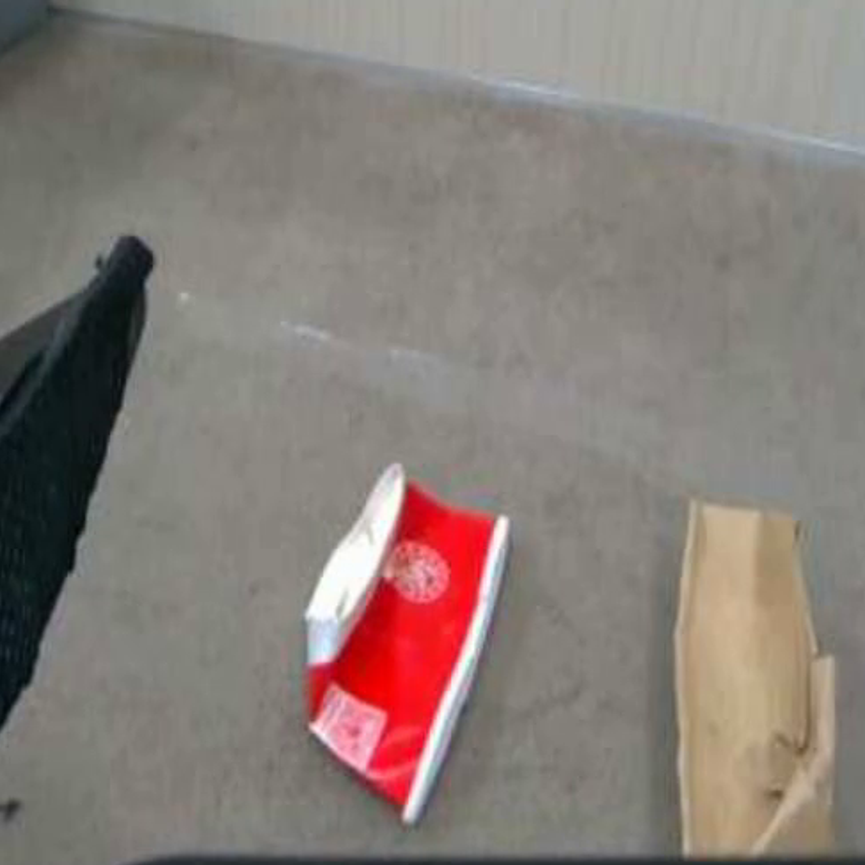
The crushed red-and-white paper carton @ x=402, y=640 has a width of 104 mm.
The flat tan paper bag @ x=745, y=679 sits 471 mm from the camera.
